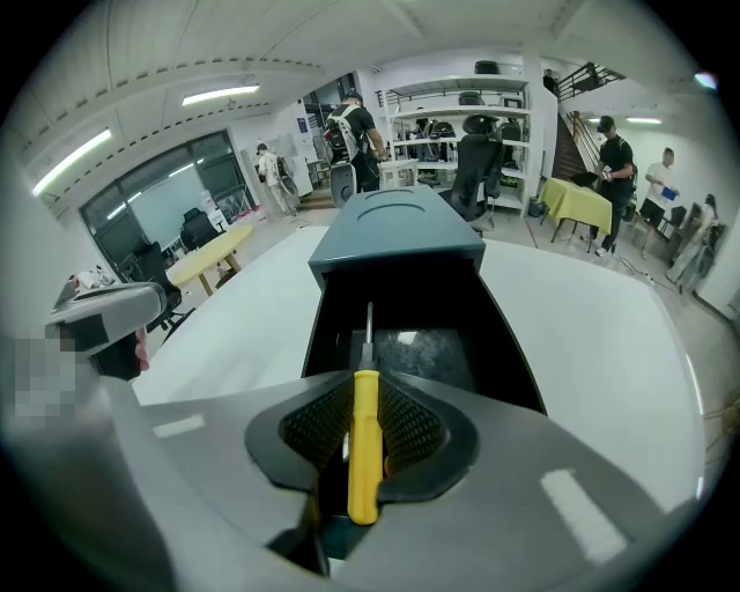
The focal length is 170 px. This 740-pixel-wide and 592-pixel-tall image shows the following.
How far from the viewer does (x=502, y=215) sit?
6.733 ft

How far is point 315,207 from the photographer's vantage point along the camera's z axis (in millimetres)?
3796

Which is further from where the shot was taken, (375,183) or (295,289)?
(375,183)

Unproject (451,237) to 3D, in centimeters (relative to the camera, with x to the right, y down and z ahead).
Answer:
(7.0, -4.3, 13.6)

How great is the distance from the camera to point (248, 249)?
2782 mm

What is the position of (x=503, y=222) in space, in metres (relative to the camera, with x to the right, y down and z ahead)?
(1.814, -0.886, 1.908)

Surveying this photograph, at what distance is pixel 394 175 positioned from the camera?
1740 mm

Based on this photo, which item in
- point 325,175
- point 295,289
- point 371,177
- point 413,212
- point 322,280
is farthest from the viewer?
point 325,175

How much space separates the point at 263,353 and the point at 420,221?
230 mm

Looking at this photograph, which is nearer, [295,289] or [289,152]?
[295,289]

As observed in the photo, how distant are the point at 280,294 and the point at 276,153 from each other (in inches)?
195.87

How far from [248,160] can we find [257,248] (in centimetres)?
234.7

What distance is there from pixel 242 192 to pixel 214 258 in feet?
14.142

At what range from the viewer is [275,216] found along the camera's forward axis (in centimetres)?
377.7

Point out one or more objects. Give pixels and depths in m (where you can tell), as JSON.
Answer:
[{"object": "screwdriver", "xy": [364, 444]}, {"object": "open black drawer", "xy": [508, 347], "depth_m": 0.090}]

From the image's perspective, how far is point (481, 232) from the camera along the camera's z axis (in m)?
1.674

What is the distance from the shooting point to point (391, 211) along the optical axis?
0.207 meters

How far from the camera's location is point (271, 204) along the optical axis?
3604mm
